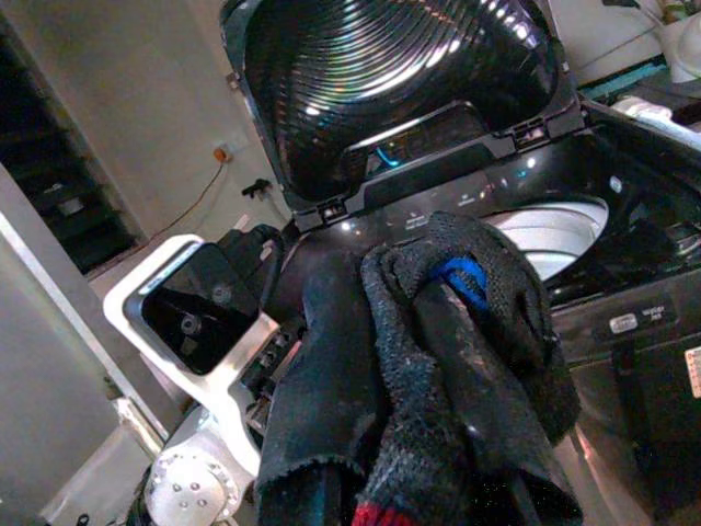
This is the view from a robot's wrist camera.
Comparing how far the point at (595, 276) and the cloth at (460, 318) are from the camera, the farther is the point at (595, 276).
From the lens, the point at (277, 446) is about 5.7 cm away.
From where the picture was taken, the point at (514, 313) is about 8.2 cm away.
